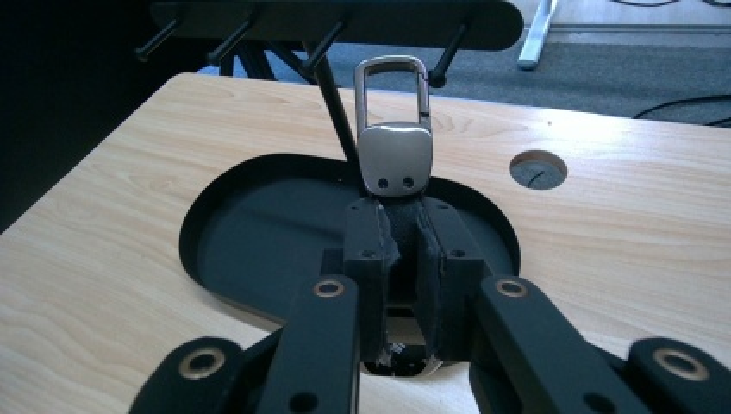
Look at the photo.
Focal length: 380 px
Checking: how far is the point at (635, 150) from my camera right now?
I'd say 33.4 cm.
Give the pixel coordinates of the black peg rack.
(345, 18)
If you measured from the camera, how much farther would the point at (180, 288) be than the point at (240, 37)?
Something like 12.1 cm.
